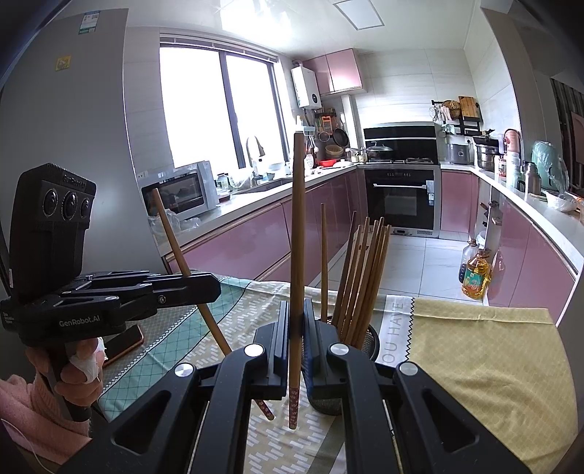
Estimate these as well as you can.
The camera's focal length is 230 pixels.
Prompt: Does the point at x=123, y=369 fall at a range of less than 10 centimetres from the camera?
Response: no

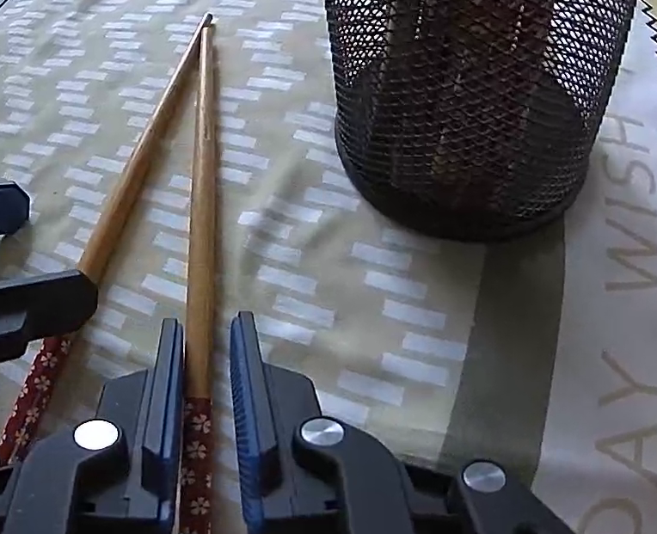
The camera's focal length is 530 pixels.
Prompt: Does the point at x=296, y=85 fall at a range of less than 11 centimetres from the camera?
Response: no

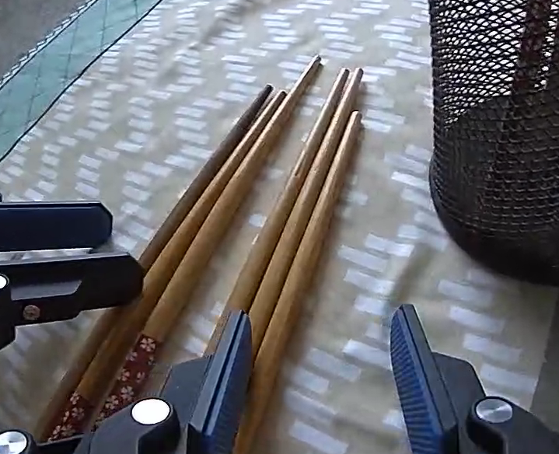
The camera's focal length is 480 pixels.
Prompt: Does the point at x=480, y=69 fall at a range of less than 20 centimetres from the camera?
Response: yes

